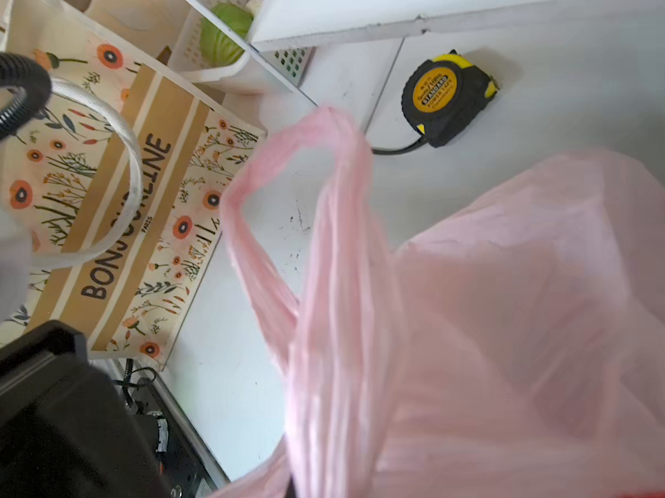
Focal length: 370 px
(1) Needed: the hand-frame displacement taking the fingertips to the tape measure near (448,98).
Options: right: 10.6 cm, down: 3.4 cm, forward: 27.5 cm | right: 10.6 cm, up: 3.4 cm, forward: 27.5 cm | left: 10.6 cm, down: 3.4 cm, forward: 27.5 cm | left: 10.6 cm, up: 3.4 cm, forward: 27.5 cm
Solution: right: 10.6 cm, up: 3.4 cm, forward: 27.5 cm
